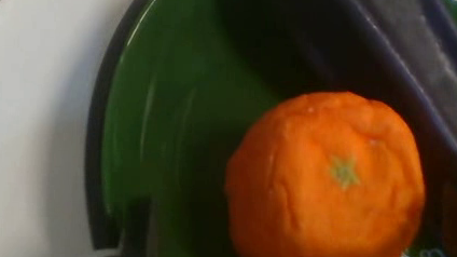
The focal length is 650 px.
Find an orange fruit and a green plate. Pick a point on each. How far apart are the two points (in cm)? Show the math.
Orange fruit: pixel (323, 181), depth ≈ 18.8 cm
Green plate: pixel (194, 65), depth ≈ 24.3 cm
Gap in the image plane ≈ 5.1 cm
Depth gap = 24.3 − 18.8 = 5.5 cm
Distance = √(gap in the image plane² + depth gap²) = √(5.1² + 5.5²) = 7.5 cm
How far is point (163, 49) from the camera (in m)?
0.233
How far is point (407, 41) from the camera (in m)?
0.218
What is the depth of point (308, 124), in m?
0.195
